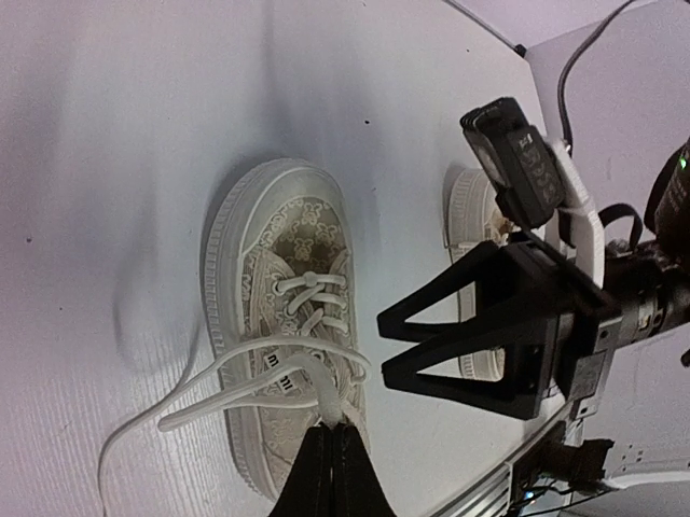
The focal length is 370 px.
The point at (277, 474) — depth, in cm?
19.6 centimeters

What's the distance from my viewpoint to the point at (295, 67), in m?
0.293 meters

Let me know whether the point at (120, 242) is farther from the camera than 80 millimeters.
yes

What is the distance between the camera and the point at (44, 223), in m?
0.176 meters

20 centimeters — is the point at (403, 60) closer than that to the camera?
no

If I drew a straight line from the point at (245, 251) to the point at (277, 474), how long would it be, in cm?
13.9 centimeters

